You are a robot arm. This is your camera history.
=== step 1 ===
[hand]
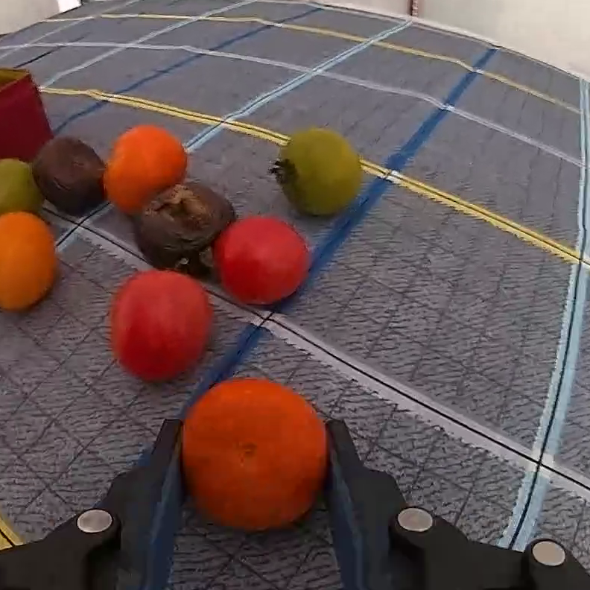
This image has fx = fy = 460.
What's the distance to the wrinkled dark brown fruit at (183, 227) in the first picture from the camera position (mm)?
It's roughly 161 mm from the lens.
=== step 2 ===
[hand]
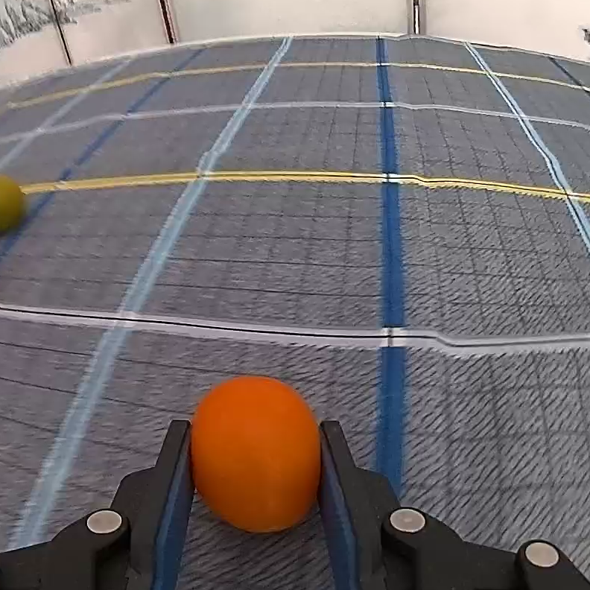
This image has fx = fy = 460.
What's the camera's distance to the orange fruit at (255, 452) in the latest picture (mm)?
It's 98 mm away.
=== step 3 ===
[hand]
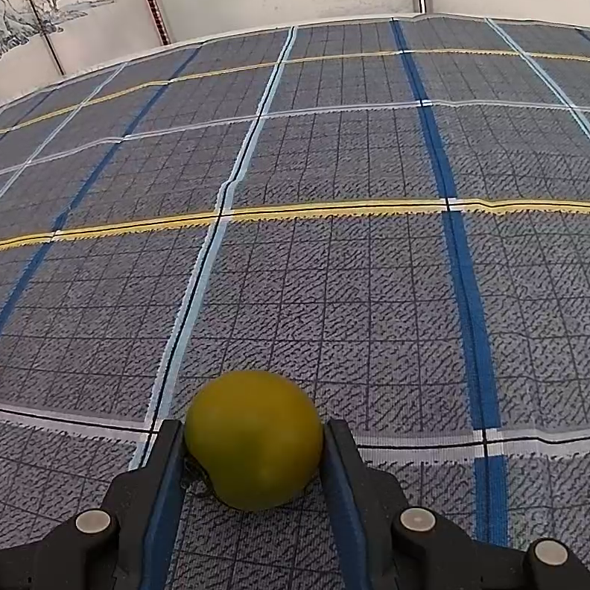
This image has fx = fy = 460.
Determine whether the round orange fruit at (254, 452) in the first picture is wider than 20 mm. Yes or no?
Yes.
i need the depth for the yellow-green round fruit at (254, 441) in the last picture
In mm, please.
I'd say 108 mm.
